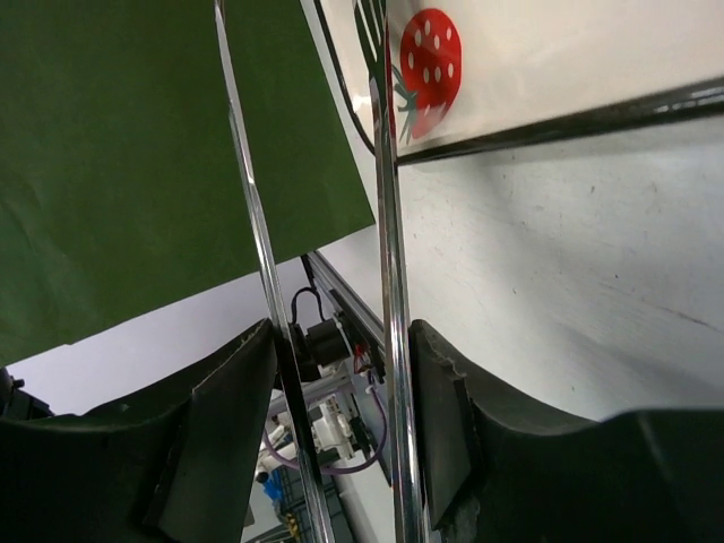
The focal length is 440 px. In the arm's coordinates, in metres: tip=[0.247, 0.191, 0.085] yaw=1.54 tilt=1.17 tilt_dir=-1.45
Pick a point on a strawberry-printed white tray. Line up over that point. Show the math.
Strawberry-printed white tray: pixel (487, 67)
Where the gripper would land: (527, 258)
Gap right in the image ≈ -0.043 m
Gap up in the image ≈ 0.053 m
Image right, in the arm's axes = (cos(yaw), sin(yaw)) = (cos(1.54), sin(1.54)) = (0.031, 1.000)
Image up, in the arm's axes = (-sin(yaw), cos(yaw)) = (-1.000, 0.031)
Move = gap right × image right + gap up × image up = -0.043 × (0.031, 1.000) + 0.053 × (-1.000, 0.031) = (-0.054, -0.041) m
New position = tip + move = (0.247, 0.191) + (-0.054, -0.041) = (0.193, 0.150) m
Distance to move = √((-0.054)² + (-0.041)²) = 0.068 m
Already lined up (within 0.02 m)? 0.068 ≥ 0.02, so no
